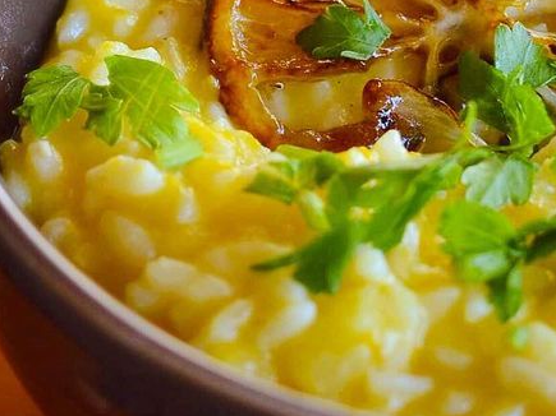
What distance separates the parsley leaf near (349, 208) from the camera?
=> ~32.6 centimetres.
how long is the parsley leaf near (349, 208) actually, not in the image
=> ~2.7 centimetres.
